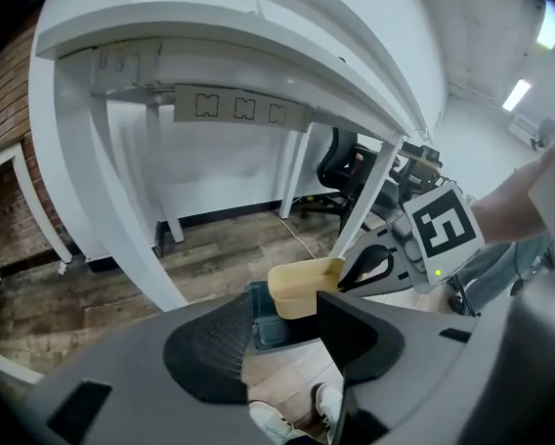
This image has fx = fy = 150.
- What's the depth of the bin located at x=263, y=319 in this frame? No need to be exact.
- Approx. 0.52 m.
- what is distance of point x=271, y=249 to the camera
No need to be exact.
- Approx. 0.88 m.
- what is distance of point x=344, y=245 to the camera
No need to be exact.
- Approx. 0.70 m.
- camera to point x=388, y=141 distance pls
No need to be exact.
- Approx. 0.37 m.
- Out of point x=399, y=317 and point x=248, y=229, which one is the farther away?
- Point x=248, y=229.
